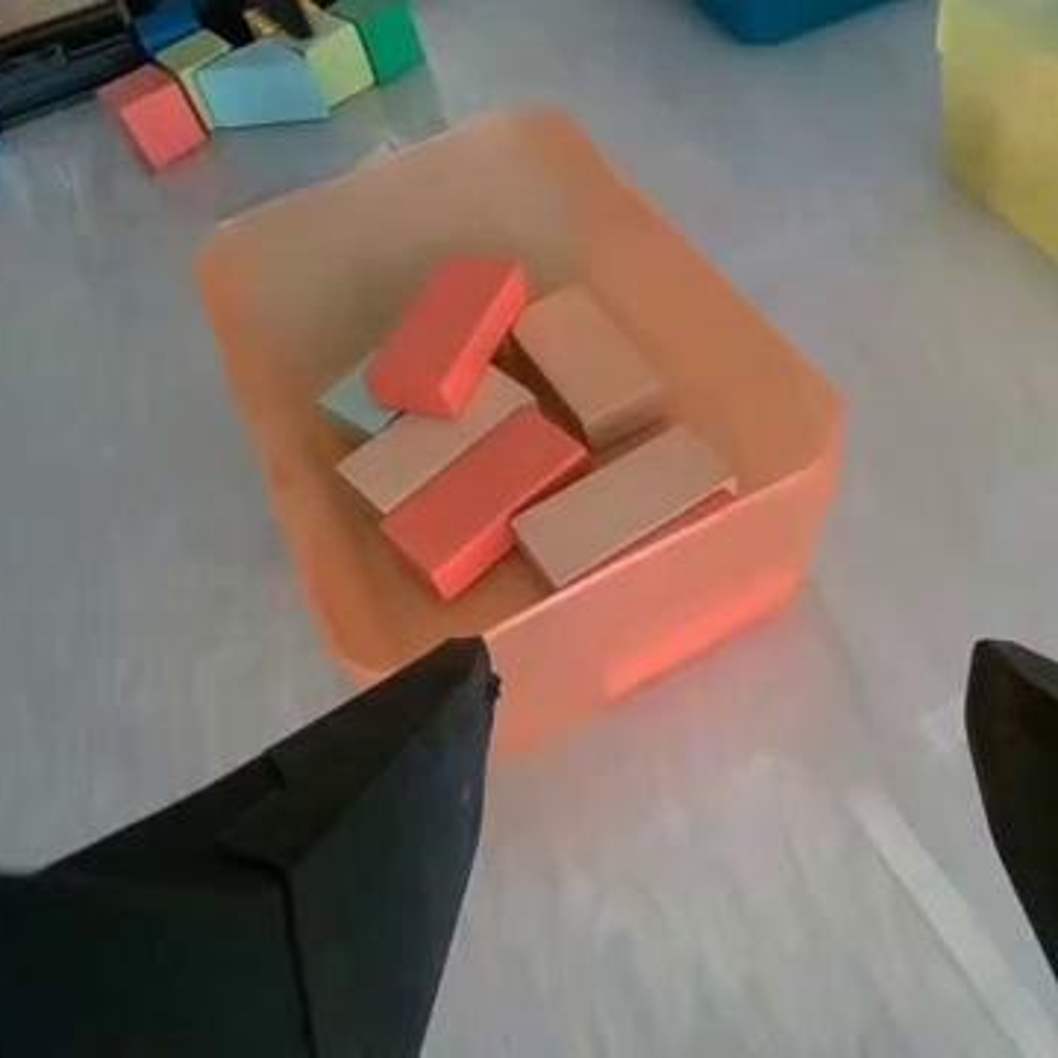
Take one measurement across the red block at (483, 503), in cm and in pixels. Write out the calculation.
Real size ≈ 5.9 cm
Edges: (412, 563), (566, 435)
Size in the image = √((566 - 412)² + (563 - 435)²) = 200 px
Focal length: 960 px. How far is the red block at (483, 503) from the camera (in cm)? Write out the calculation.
Distance from the camera = focal length × real size / size in the image = 960 × 5.9 / 200 = 28.3 cm
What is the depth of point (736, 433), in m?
0.276
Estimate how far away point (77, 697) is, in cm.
28.1
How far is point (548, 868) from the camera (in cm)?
23.3
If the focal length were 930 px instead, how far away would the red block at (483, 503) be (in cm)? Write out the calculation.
Distance from the camera = focal length × real size / size in the image = 930 × 5.9 / 200 = 27.4 cm
